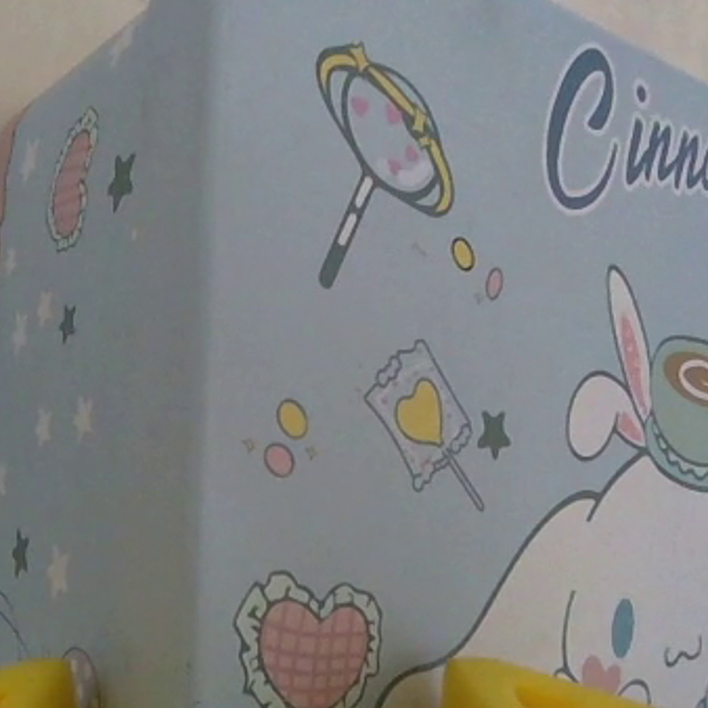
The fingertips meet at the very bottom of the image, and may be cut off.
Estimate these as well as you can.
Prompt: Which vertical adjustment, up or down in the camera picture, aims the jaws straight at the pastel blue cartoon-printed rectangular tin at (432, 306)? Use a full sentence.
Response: In the wrist camera frame, the gripper points at the pastel blue cartoon-printed rectangular tin by going up.

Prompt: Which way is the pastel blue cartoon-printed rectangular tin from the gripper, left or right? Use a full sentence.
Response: To center on the pastel blue cartoon-printed rectangular tin, the arm must translate right.

